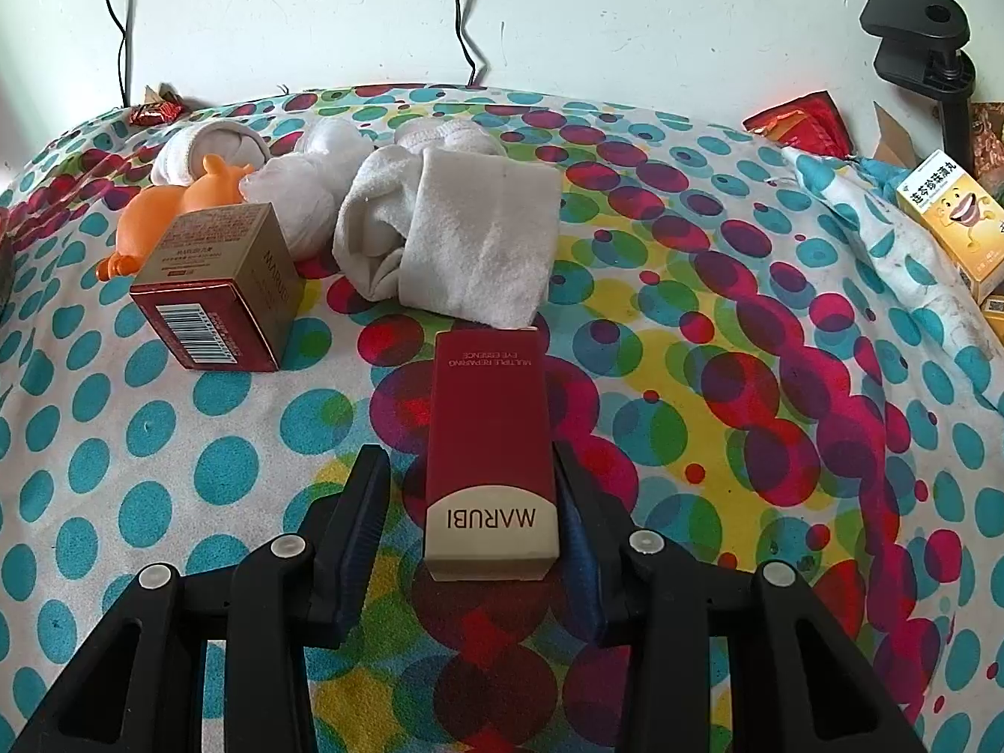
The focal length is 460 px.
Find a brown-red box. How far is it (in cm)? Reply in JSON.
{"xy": [492, 488], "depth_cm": 9.7}
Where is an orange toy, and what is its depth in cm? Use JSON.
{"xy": [147, 218], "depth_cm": 16.0}
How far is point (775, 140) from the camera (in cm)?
26.1
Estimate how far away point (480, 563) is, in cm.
9.0
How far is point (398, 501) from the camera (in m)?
0.12
